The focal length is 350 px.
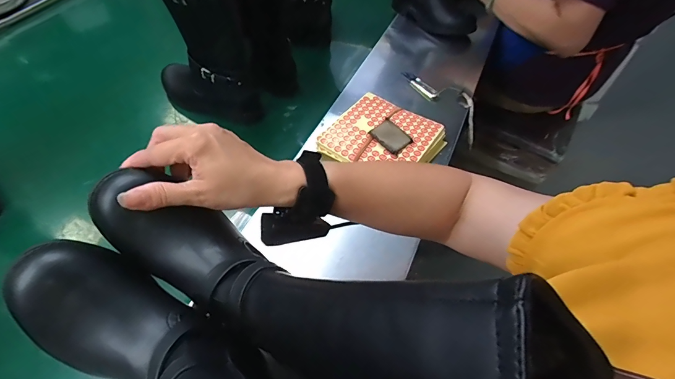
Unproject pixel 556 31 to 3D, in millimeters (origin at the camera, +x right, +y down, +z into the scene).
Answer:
(442, -321, 725)

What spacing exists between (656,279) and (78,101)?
1.00 meters

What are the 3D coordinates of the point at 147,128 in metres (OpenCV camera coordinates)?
(-0.379, -0.120, 0.671)

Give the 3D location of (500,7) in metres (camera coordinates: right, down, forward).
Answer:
(0.341, -0.385, 0.748)

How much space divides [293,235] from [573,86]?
0.96 m

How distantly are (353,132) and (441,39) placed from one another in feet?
1.45

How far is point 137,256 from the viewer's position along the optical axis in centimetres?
27.8

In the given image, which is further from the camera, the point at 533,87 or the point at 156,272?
the point at 533,87

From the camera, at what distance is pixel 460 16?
32.49 inches

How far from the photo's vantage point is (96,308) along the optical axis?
10.00 inches

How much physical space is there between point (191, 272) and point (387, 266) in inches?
11.71

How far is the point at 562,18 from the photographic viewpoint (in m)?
0.69

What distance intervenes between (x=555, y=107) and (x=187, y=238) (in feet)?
3.53

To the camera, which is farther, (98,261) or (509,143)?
(509,143)

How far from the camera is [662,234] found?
0.23m

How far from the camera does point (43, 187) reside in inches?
23.21

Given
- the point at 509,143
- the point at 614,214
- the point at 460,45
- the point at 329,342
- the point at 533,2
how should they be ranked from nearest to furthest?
1. the point at 329,342
2. the point at 614,214
3. the point at 533,2
4. the point at 460,45
5. the point at 509,143

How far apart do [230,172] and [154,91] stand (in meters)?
0.59

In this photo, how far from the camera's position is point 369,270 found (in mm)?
503

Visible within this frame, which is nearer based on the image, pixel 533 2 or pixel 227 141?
pixel 227 141

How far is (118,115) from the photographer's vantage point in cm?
72.6

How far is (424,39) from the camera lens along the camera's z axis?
887 mm

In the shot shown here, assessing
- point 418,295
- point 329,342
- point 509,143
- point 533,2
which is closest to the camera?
point 418,295
